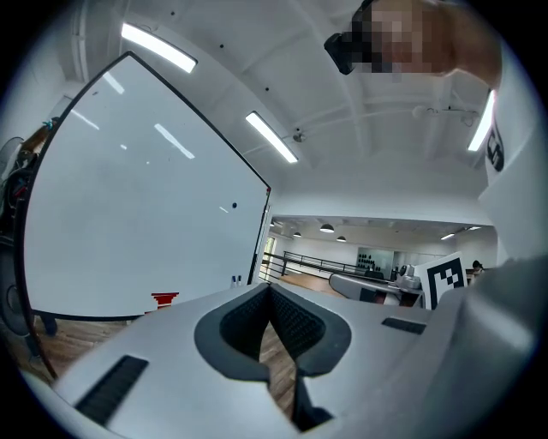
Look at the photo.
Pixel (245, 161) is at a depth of 0.752 metres.
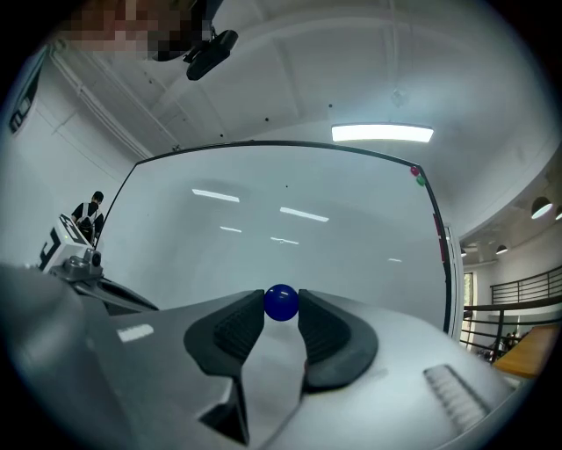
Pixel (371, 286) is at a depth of 0.183 metres.
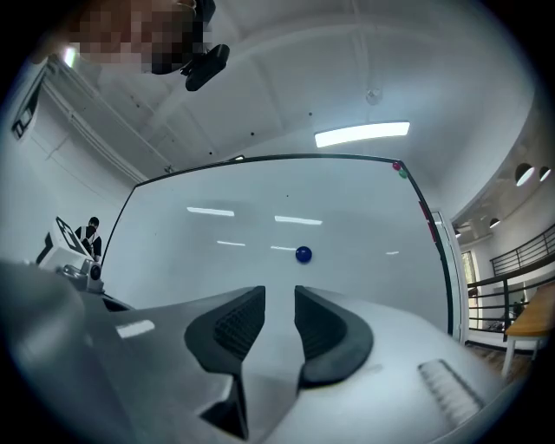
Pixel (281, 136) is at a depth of 2.051 metres.
